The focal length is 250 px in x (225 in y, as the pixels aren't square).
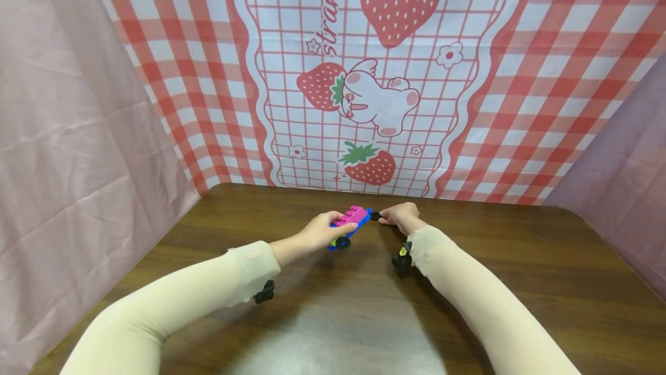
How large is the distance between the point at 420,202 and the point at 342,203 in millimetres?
220

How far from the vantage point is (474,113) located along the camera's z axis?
529 millimetres

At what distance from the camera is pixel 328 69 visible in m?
0.494

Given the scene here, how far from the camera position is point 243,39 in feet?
1.573

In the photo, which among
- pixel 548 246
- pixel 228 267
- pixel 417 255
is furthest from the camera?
pixel 548 246

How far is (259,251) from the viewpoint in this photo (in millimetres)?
369

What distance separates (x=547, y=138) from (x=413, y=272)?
438 mm

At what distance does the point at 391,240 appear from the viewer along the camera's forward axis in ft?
1.921

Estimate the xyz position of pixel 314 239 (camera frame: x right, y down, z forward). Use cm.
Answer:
(-2.1, 9.5, 40.9)

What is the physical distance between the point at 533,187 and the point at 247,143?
74.5cm

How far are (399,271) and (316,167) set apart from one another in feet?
1.152

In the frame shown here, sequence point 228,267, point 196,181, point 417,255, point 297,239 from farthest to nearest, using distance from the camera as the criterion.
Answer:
1. point 196,181
2. point 417,255
3. point 297,239
4. point 228,267

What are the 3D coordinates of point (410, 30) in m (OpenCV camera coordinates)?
(0.142, -0.295, 0.430)

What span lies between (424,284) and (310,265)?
228 millimetres

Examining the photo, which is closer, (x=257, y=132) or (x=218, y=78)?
(x=218, y=78)

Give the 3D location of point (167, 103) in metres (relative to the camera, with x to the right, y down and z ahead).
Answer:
(-0.354, -0.205, 0.560)

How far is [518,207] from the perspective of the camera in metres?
0.662

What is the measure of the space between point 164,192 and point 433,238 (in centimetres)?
60.6

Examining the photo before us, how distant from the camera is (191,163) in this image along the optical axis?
2.228 feet

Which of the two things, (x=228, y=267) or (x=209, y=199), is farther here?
(x=209, y=199)

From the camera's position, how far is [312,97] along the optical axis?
21.30 inches

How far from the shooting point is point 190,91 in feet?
1.918

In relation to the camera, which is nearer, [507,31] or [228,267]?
[228,267]
